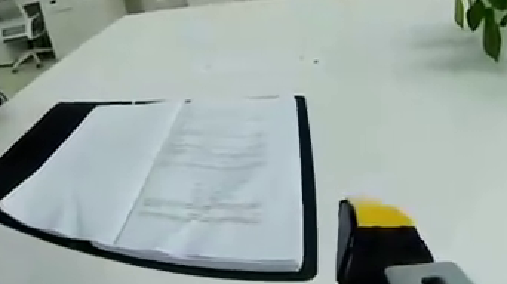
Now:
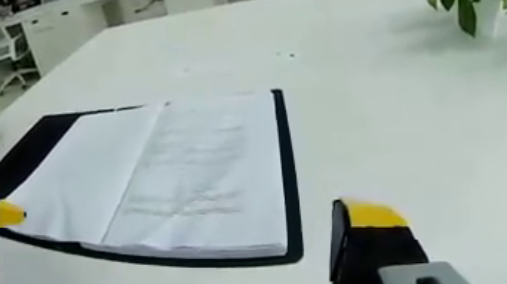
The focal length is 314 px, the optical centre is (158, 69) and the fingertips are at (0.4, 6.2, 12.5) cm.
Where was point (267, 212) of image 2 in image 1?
[285, 225]
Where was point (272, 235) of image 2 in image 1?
[288, 251]
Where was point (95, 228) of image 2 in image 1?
[108, 227]
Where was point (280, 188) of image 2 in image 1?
[300, 201]
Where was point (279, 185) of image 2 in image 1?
[298, 198]
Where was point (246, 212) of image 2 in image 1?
[265, 224]
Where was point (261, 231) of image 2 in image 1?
[278, 244]
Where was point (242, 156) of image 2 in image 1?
[262, 163]
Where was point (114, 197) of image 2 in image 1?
[129, 196]
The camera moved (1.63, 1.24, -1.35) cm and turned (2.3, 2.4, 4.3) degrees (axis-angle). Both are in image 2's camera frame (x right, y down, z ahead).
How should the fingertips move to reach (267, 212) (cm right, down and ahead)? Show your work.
Match in image 1: (285, 225)
Lens distortion: too large to triangulate
Depth ≈ 26.8 cm
Right of the camera ≈ 10.5 cm
Down from the camera ≈ 13.8 cm
Offset = (right, down, depth) - fingertips = (10.5, 13.8, 26.8) - (0.4, 6.2, 12.5) = (10.1, 7.6, 14.3) cm
Would the fingertips close on that exact spot? no
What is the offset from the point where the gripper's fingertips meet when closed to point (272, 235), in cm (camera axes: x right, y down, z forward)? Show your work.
Match in image 1: (288, 251)
Lens distortion: too large to triangulate
Depth ≈ 23.9 cm
Right of the camera ≈ 10.1 cm
Down from the camera ≈ 14.9 cm
Offset = (right, down, depth) - fingertips = (10.1, 14.9, 23.9) - (0.4, 6.2, 12.5) = (9.7, 8.7, 11.4) cm
Would the fingertips close on that exact spot? no
